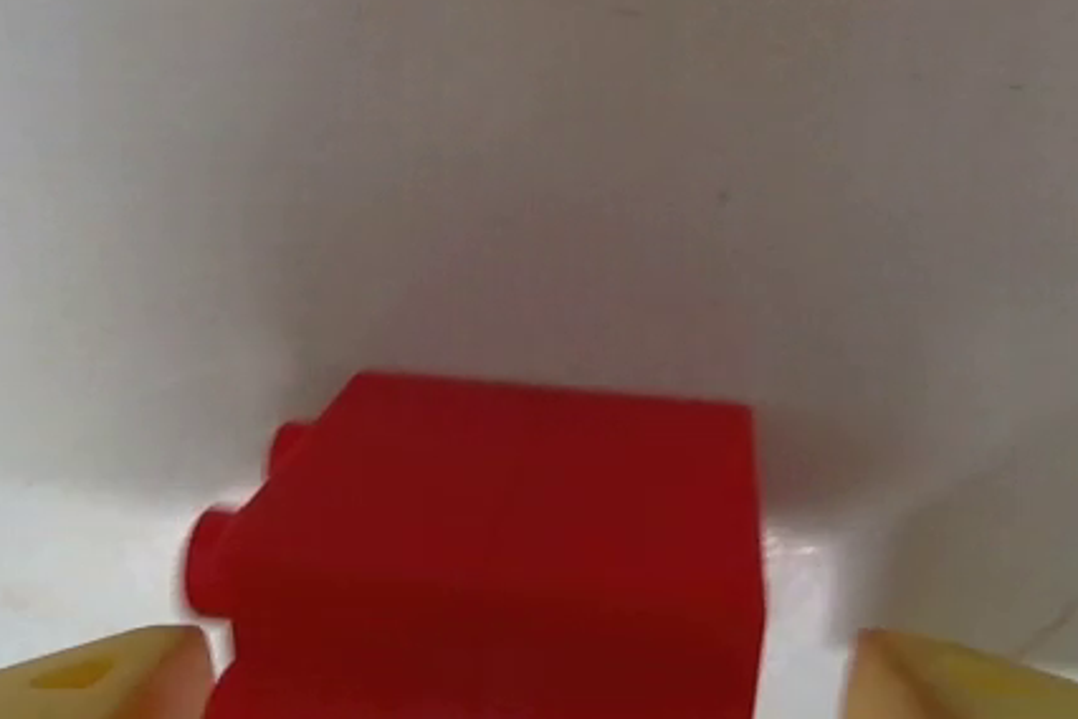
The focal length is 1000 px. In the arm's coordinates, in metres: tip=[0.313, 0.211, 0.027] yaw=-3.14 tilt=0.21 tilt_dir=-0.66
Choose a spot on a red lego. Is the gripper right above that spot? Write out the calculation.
Red lego: at (499, 629)
Spot straight below the gripper: (533, 679)
Offset right in the picture ≈ 0.000 m
Offset up in the picture ≈ 0.021 m
Picture right, in the arm's axes = (cos(yaw), sin(yaw)) = (cos(-3.14), sin(-3.14)) = (-1.000, -0.002)
Picture up, in the arm's axes = (-sin(yaw), cos(yaw)) = (0.002, -1.000)
Move = offset right · picture right + offset up · picture up = 0.000 · (-1.000, -0.002) + 0.021 · (0.002, -1.000) = (0.000, -0.021) m
Target = tip + move = (0.313, 0.211) + (0.000, -0.021) = (0.313, 0.190) m
Distance to move = √(0.000² + (-0.021)²) = 0.021 m
Lined up (within 0.02 m)? 0.021 ≥ 0.02, so no
